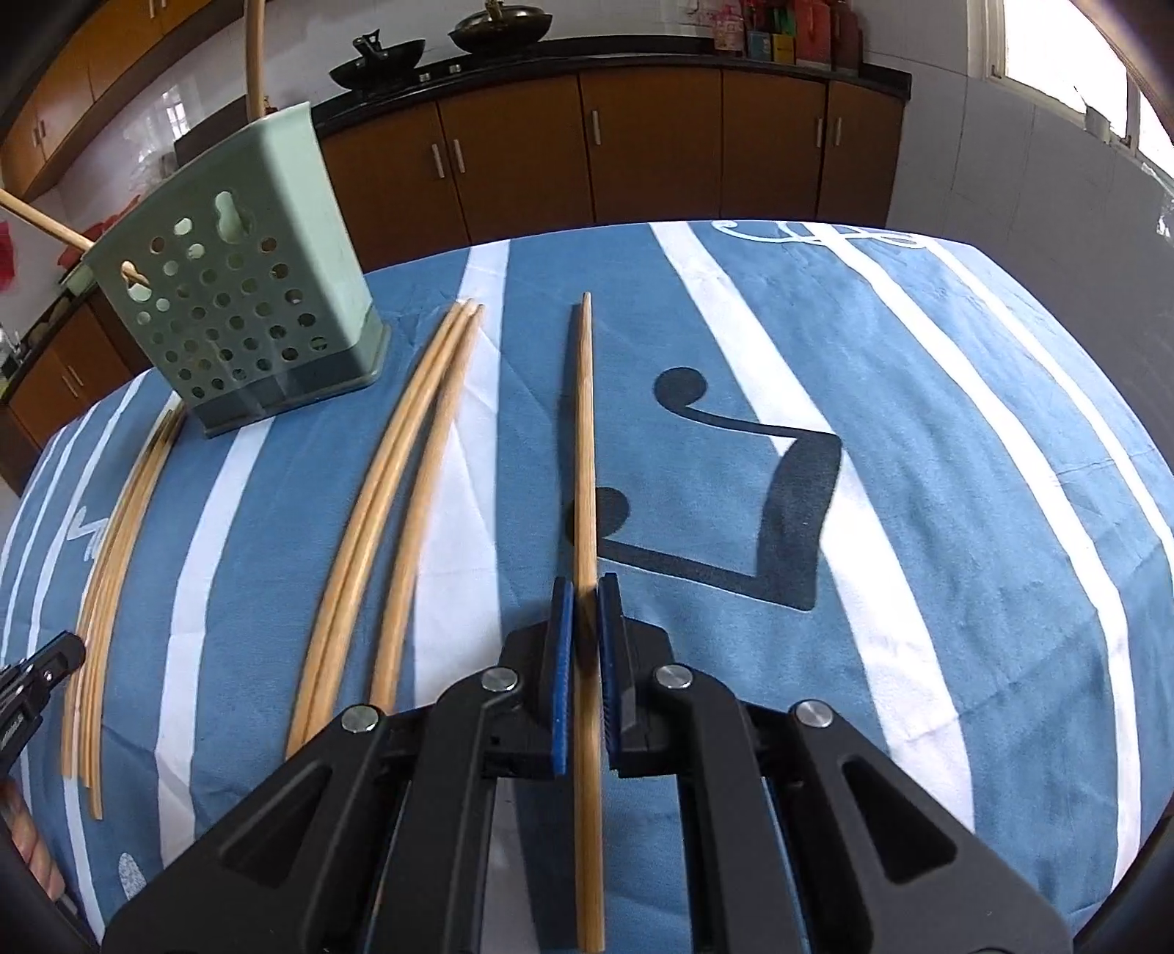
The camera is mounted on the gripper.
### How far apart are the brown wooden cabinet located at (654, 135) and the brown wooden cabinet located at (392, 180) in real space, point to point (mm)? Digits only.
766

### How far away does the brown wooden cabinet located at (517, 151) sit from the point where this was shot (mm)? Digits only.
1027

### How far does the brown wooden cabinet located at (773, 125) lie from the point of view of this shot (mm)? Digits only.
1014

